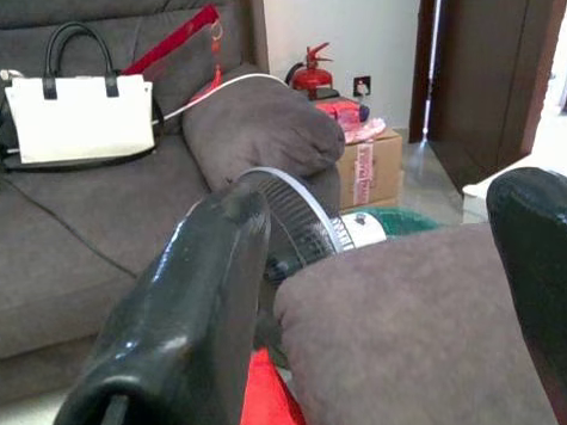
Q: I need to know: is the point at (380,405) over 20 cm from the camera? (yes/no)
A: yes
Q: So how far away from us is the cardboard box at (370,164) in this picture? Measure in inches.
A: about 46.6 in
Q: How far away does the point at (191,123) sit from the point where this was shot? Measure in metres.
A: about 1.128 m
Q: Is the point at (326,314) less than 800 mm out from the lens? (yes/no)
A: yes
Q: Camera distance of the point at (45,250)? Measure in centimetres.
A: about 85.6 cm
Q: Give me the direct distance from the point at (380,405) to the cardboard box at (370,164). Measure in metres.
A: about 0.851 m
